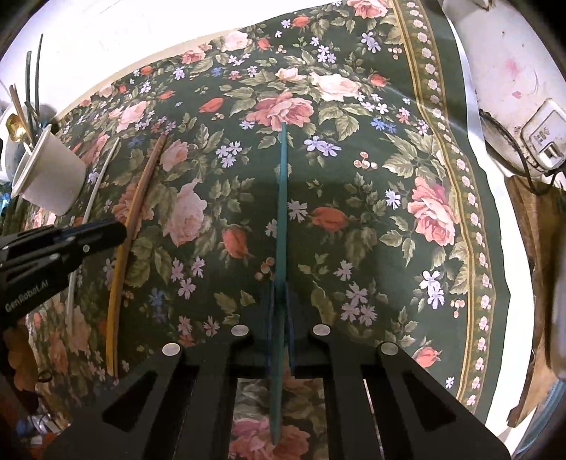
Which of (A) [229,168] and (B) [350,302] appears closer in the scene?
(B) [350,302]

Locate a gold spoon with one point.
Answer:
(15, 126)

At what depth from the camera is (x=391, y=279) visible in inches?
5.06

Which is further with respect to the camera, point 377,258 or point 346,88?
point 346,88

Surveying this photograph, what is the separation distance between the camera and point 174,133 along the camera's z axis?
191 millimetres

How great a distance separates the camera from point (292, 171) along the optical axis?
0.15 meters

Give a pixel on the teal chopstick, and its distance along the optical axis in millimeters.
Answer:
[281, 212], 140 millimeters

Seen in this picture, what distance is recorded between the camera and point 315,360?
0.221ft

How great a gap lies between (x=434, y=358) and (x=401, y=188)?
13.3 cm

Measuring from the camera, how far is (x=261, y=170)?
155 mm

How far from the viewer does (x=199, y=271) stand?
14.0 centimetres

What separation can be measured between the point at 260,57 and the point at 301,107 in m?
0.13

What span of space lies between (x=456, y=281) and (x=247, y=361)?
158mm

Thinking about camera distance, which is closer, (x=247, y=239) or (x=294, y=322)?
(x=294, y=322)

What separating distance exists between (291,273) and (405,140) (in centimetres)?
15.8

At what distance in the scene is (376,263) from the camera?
13.2 centimetres

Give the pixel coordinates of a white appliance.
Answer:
(509, 71)

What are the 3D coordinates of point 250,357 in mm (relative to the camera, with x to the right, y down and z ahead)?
(-9, 43, 67)

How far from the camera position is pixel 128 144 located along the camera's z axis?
199mm

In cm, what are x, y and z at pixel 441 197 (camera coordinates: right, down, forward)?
(13.8, -3.1, 14.2)
